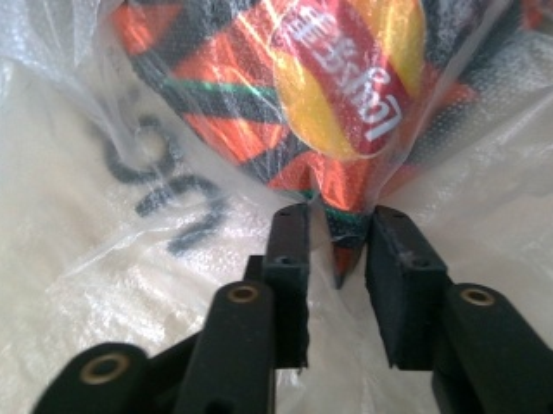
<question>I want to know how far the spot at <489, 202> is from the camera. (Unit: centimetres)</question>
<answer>~12.9 centimeters</answer>
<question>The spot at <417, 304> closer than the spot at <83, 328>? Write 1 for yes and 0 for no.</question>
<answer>1</answer>
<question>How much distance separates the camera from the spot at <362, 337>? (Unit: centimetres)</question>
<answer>~11.0 centimeters</answer>
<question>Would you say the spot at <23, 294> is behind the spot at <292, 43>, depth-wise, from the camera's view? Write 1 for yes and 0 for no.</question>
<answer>1</answer>
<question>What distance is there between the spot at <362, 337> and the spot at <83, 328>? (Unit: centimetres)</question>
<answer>~9.8 centimeters</answer>
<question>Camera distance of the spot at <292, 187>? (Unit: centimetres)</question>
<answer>~9.7 centimeters</answer>
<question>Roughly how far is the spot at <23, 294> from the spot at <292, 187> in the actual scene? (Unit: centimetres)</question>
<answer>~11.3 centimeters</answer>
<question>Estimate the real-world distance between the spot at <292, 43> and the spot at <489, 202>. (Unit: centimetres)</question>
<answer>~9.3 centimeters</answer>
